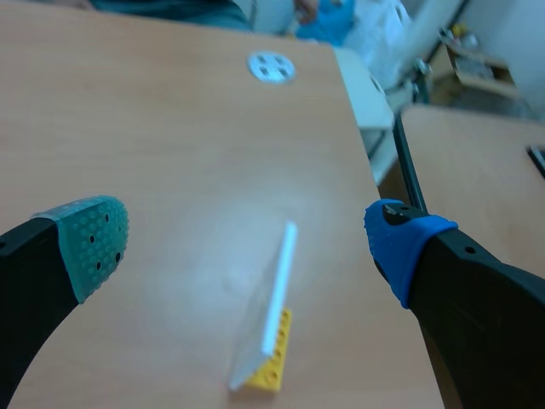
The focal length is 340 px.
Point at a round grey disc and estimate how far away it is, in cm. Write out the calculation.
Location: (269, 66)
Edges: (248, 64), (295, 69)
Size in the image = √((295 − 248)² + (69 − 64)²) = 47 px
Real size ≈ 7.4 cm
Depth = focal length × real size / size in the image = 340 × 7.4 / 47 = 53.5 cm
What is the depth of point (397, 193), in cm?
44.7
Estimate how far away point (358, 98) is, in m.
1.369
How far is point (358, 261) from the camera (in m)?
0.354
